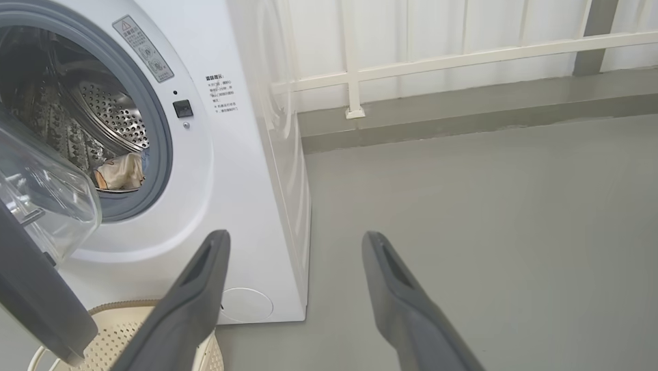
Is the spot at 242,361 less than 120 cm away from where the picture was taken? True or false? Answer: True
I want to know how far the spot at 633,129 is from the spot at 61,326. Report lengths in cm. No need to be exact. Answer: 158 cm
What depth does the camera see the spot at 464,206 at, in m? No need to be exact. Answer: 0.95 m
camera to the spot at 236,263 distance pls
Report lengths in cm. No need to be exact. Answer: 56 cm
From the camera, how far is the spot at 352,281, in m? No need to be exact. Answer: 0.75 m
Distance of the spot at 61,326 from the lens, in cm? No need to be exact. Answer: 25 cm
